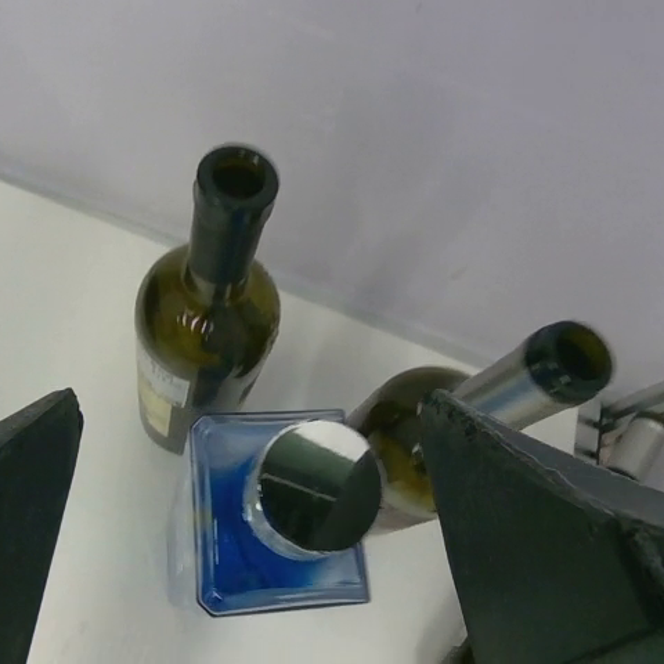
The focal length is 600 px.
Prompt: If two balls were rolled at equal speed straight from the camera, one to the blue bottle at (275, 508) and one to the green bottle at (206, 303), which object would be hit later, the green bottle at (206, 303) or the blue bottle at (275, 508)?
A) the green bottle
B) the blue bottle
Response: A)

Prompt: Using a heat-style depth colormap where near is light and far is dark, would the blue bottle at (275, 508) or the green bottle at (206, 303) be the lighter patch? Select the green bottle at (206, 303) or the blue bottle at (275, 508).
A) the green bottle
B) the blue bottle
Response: B)

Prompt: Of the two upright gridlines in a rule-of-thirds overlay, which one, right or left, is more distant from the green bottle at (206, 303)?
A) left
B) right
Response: B)

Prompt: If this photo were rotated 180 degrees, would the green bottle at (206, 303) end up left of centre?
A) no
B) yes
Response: A)

